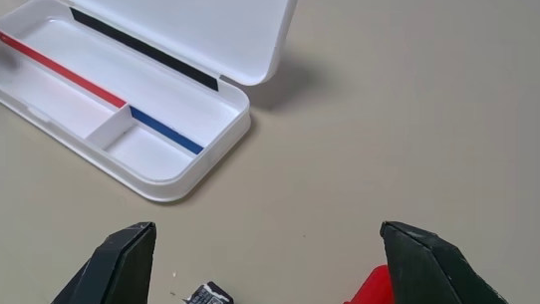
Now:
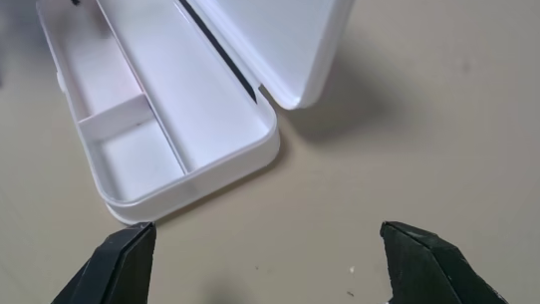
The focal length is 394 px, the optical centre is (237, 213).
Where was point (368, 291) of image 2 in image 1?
[179, 289]
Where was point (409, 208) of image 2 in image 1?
[214, 221]
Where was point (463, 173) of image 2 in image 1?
[255, 192]
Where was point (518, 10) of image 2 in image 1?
[302, 64]
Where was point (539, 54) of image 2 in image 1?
[313, 98]
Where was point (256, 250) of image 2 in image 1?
hidden
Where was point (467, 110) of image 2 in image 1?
[262, 142]
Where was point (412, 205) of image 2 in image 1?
[217, 219]
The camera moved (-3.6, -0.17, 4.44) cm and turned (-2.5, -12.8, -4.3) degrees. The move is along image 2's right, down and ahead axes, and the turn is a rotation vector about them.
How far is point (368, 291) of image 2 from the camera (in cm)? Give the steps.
In image 1: (179, 289)
Lens distortion: small
Without the rotation = (179, 289) rotated by (2.5, 12.8, 4.3) degrees = (263, 269)
Shift in x = 263 − 368 = -105 px
Pixels from centre = 263 − 237 = 26 px
Depth = (focal length × move right − pixels from centre × move ahead) ÷ shift = (394 × (-3.6) − 26 × 4.44) ÷ (-105) = (-1418.4 − 115.44) ÷ (-105) = -1533.84 ÷ (-105) = 14.6 cm
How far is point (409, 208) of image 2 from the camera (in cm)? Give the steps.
In image 1: (214, 221)
Lens distortion: small
Without the rotation = (214, 221) rotated by (2.5, 12.8, 4.3) degrees = (303, 205)
Shift in x = 303 − 409 = -106 px
Pixels from centre = 303 − 237 = 66 px
Depth = (focal length × move right − pixels from centre × move ahead) ÷ shift = (394 × (-3.6) − 66 × 4.44) ÷ (-106) = (-1418.4 − 293.04) ÷ (-106) = -1711.44 ÷ (-106) = 16.1 cm
